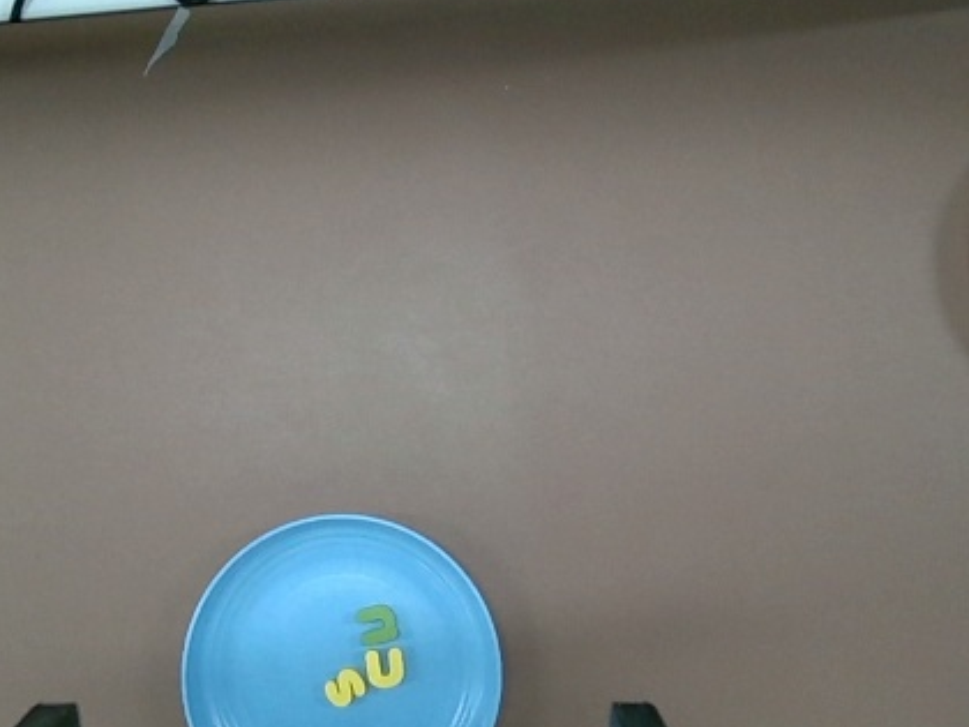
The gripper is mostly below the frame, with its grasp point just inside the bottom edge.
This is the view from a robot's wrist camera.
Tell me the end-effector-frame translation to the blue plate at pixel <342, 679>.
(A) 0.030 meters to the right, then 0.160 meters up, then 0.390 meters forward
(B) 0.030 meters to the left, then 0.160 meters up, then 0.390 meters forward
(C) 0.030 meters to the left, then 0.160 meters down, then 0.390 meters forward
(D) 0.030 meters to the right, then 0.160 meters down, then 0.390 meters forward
C
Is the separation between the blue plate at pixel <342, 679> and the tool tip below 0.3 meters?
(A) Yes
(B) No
B
